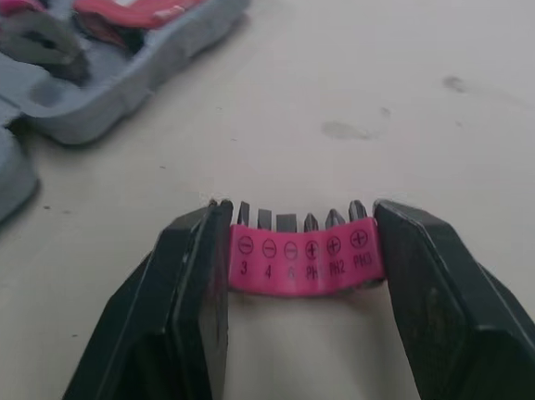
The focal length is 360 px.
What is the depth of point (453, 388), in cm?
6.0
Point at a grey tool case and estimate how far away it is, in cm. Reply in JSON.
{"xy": [74, 115], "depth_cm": 11.5}
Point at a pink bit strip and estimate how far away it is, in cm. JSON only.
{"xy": [334, 260], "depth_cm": 9.6}
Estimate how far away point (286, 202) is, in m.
0.103
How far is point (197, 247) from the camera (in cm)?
7.0
